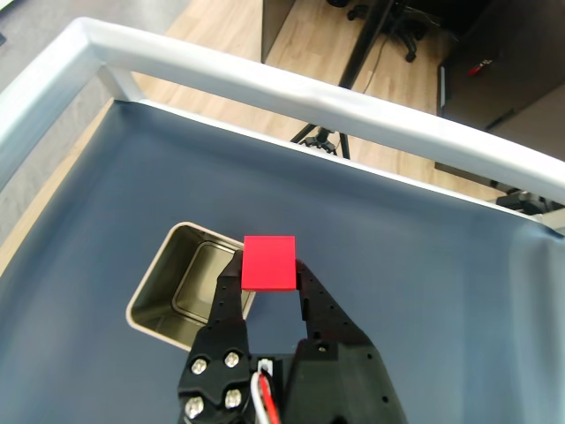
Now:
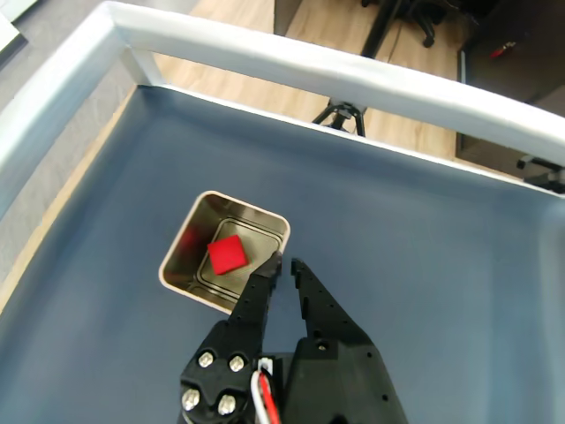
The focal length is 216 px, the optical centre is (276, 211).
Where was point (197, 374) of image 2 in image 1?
on the gripper
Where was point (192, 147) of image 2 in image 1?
[172, 167]
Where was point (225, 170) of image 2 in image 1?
[206, 190]
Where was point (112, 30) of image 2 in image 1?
[87, 48]
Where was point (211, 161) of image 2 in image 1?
[192, 181]
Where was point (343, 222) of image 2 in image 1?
[325, 245]
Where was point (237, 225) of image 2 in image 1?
[217, 250]
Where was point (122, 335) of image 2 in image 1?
[92, 369]
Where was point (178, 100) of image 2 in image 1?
[157, 116]
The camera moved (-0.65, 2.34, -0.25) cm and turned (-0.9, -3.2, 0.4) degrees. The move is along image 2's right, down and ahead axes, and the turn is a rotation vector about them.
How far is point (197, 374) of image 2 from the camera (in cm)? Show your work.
In image 1: it moves with the camera, so can't triangulate
Depth by eye ~ 7.2 cm
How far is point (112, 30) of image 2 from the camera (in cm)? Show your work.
In image 1: (87, 48)
Lens distortion: small
Corrected for the turn = (87, 48) rotated by (0.9, 3.2, -0.4) degrees = (104, 51)
Shift in y = 51 - 30 = 21 px
Pixels from centre = 51 - 211 = -160 px
Depth = (focal length * move down - pixels from centre * move ahead) / shift = (216 * 2.34 - (-160) * (-0.25)) / 21 = (505.44 - 40) / 21 = 465.44 / 21 = 22.2 cm
